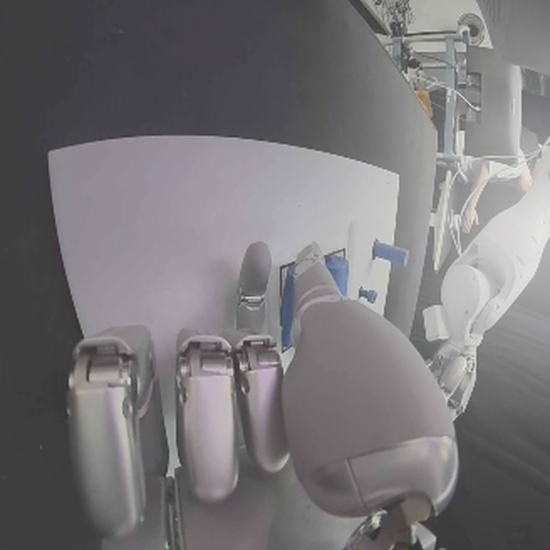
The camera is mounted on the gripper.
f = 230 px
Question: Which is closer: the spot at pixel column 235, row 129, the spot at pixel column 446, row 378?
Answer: The spot at pixel column 235, row 129

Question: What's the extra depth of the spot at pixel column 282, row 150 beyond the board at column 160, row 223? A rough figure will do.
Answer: Roughly 4cm

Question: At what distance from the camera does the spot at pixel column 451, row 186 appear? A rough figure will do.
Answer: Roughly 115cm

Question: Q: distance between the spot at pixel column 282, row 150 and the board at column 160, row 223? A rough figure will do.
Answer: Roughly 9cm

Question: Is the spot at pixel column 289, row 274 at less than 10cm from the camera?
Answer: No

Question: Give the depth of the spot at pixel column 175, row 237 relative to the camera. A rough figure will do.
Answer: Roughly 11cm

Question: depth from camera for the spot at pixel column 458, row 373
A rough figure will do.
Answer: Roughly 29cm

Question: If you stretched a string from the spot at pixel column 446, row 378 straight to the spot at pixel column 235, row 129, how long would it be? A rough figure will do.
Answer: Roughly 41cm

